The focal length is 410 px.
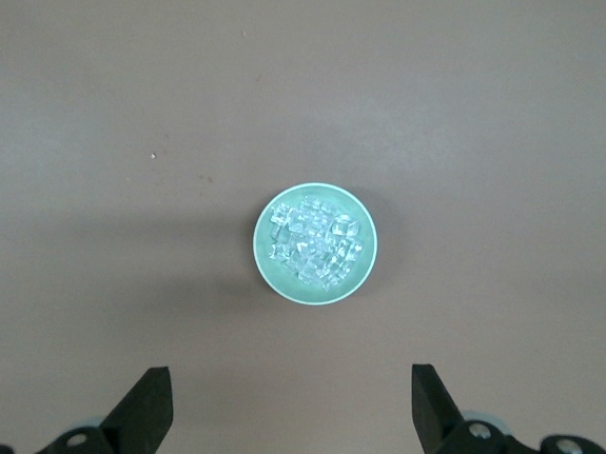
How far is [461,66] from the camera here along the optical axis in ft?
1.50

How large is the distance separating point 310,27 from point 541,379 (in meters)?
0.52

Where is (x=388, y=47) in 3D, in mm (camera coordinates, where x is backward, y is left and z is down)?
(-460, -98, -205)

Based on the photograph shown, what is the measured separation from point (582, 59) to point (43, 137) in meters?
0.64

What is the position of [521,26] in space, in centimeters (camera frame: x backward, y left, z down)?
(-45.0, -24.9, -22.8)

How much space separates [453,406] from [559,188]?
1.483ft

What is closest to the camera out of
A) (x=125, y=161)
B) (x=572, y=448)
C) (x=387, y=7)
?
(x=572, y=448)

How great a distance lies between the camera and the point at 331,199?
18.18 inches

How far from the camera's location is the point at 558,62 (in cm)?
45.3

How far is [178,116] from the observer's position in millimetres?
480

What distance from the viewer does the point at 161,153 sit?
0.49 metres

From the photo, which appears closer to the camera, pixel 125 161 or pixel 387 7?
pixel 387 7

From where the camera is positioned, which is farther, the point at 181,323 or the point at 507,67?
the point at 181,323

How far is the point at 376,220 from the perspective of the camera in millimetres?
485

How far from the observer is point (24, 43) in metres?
0.47

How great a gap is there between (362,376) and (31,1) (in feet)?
1.93

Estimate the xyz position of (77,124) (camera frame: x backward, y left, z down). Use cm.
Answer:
(-48.6, 26.5, -12.0)

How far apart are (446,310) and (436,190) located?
149 mm

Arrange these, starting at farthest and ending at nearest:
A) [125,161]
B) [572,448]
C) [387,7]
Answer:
1. [125,161]
2. [387,7]
3. [572,448]

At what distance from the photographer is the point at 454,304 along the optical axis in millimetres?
495

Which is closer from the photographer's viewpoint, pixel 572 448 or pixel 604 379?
pixel 572 448

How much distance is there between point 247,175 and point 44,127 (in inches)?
9.64

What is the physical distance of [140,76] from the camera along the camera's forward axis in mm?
475
